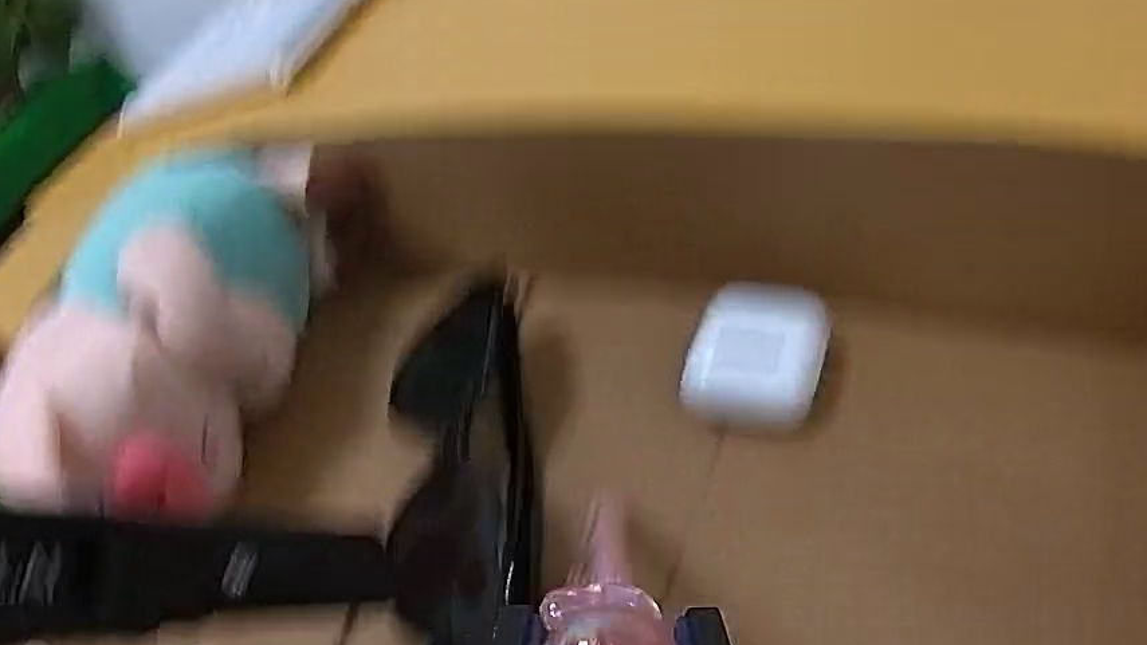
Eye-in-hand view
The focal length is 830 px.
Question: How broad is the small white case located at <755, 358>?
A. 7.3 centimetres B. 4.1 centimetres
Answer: B. 4.1 centimetres

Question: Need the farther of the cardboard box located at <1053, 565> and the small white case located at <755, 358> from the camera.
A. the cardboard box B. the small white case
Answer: B. the small white case

